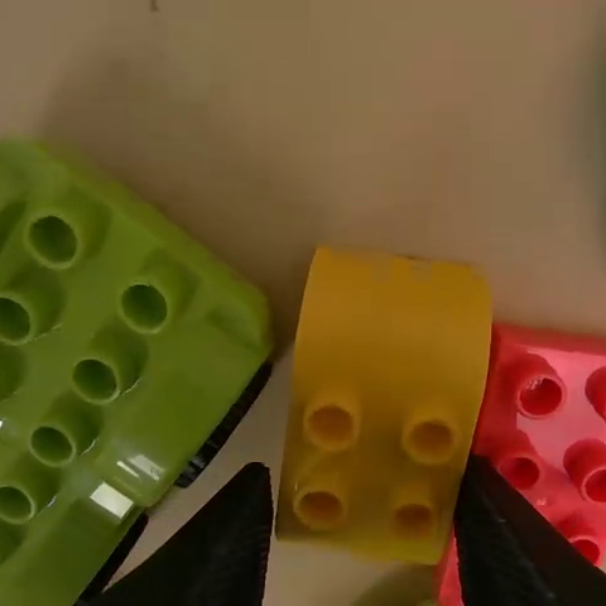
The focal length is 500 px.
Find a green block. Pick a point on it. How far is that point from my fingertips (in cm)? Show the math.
Where the fingertips would meet: at (364, 486), depth ≈ 9.5 cm
Green block: at (99, 368), depth ≈ 8.1 cm
Forward = object depth - fingertip depth = 8.1 - 9.5 = -1.4 cm
Right of the fingertips ≈ -4.4 cm
Down from the fingertips ≈ -2.4 cm
Total distance = √(forward² + right² + down²) = √((-1.4)² + (-4.4)² + (-2.4)²) = 5.2 cm
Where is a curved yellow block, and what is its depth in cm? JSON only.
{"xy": [389, 323], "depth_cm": 7.8}
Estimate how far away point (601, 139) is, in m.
0.09
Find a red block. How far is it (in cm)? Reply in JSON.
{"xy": [585, 436], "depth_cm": 9.4}
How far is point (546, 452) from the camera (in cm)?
9.5
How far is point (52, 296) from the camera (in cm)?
7.8
